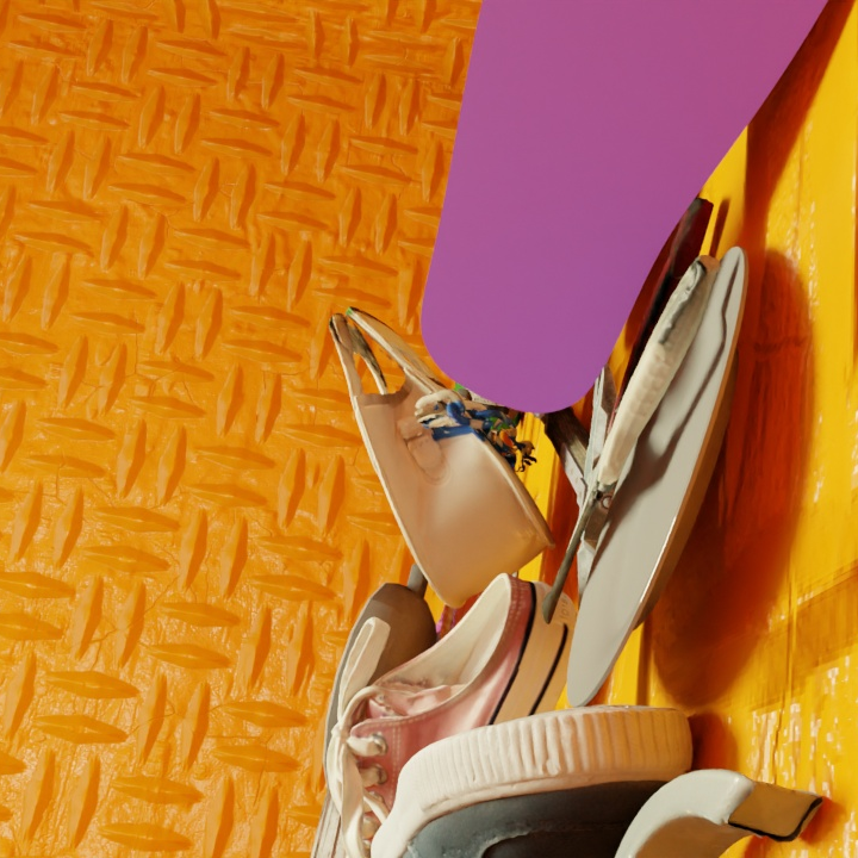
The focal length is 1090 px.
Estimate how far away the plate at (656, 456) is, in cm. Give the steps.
Edges: (739, 249), (569, 704)
Real span ~ 18.1 cm
Span in the image = sqrt((739 - 569)**2 + (704 - 249)**2) = 486 px
Depth = focal length * real span / span in the image = 1090 * 18.1 / 486 = 40.6 cm
